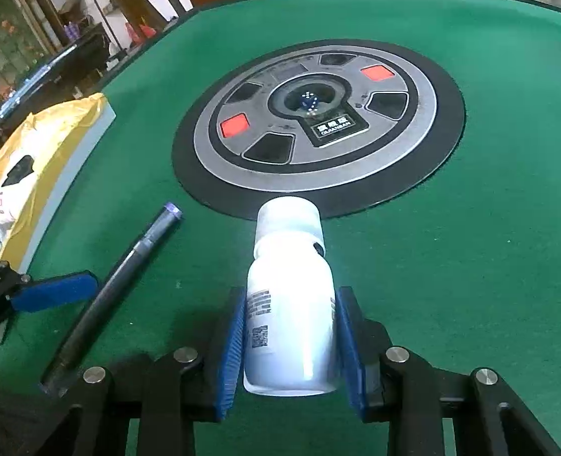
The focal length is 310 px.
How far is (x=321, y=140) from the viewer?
19.2 cm

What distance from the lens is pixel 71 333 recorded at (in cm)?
14.8

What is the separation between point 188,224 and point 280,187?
0.060m

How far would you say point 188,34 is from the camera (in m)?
0.449

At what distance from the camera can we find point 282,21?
14.19 inches

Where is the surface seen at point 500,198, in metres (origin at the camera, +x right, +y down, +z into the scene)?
(0.118, -0.015, 0.135)

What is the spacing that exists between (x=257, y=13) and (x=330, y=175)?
40.7 cm

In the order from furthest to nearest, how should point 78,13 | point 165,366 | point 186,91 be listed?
1. point 78,13
2. point 186,91
3. point 165,366

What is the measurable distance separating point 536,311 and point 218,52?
1.331ft

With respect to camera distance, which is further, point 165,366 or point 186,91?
point 186,91

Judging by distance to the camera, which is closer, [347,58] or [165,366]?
[165,366]

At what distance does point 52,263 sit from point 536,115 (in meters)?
0.397

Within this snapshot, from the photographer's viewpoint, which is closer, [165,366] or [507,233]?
[165,366]

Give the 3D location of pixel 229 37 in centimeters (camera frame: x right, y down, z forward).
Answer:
(-7.2, -26.5, 37.0)

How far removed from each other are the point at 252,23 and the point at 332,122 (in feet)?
1.010

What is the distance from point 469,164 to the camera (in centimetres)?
15.3

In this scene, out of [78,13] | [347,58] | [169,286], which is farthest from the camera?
[78,13]

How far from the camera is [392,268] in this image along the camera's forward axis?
0.440ft

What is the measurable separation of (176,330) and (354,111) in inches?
6.97

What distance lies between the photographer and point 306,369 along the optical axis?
0.090 metres

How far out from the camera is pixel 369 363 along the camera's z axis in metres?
0.076

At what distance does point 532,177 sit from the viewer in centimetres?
13.5

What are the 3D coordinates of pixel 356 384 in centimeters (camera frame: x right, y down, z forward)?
(2.0, 4.2, 7.3)
